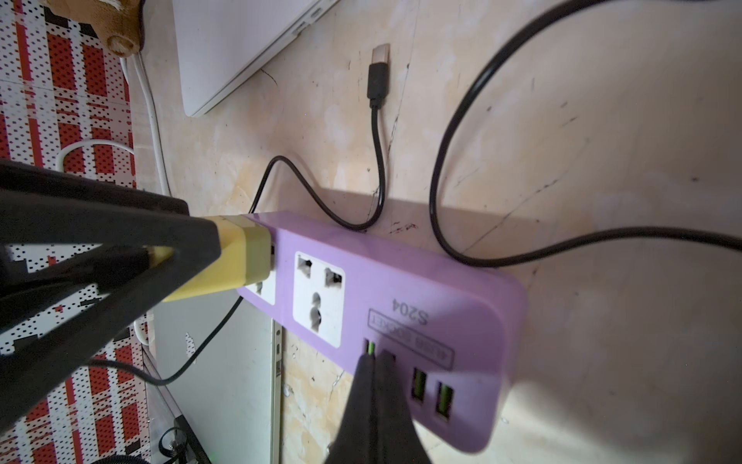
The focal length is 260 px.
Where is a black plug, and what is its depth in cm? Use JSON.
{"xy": [377, 92], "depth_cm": 12.0}
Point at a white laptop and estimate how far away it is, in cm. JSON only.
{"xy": [230, 34], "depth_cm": 17.8}
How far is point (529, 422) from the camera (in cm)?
9.8
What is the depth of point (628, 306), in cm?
7.9
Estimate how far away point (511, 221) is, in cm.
9.6
